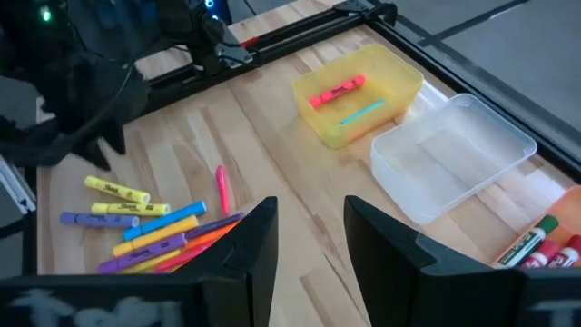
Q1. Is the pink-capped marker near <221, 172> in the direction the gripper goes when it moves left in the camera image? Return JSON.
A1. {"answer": "yes"}

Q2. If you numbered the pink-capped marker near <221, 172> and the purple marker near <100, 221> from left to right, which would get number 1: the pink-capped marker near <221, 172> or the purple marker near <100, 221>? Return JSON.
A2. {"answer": "the purple marker"}

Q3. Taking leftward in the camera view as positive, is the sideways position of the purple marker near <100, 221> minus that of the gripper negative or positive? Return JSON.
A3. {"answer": "positive"}

